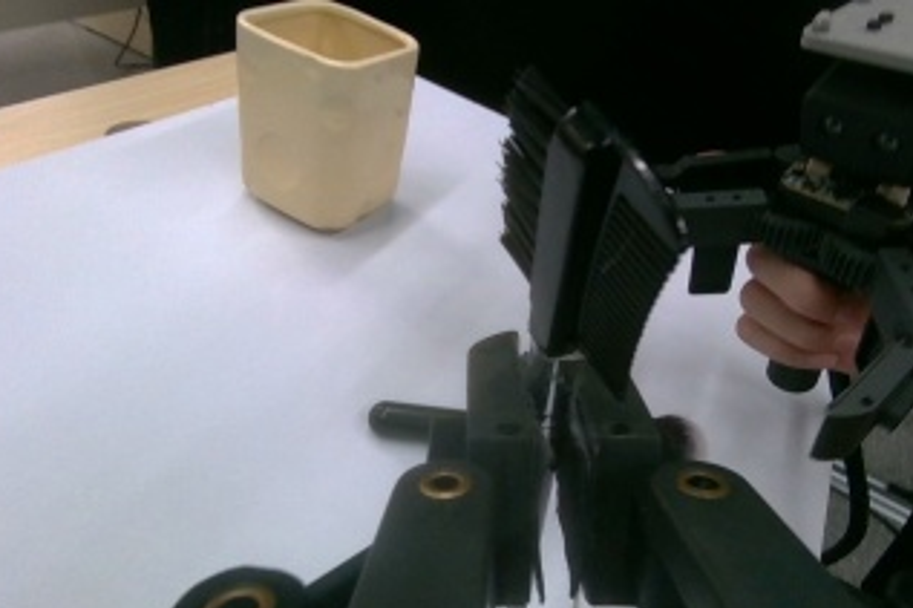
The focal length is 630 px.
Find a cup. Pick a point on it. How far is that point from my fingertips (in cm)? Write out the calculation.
Where the fingertips would meet: at (532, 387), depth ≈ 11.4 cm
Cup: at (326, 64), depth ≈ 31.4 cm
Ahead = object depth − fingertip depth = 31.4 − 11.4 = 20.0 cm
Right of the fingertips ≈ -8.6 cm
Down from the fingertips ≈ -14.9 cm
Total distance = √(ahead² + right² + down²) = √(20.0² + (-8.6)² + (-14.9)²) = 26.4 cm
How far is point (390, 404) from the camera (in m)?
0.288
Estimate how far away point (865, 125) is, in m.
0.215
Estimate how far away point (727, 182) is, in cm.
26.3
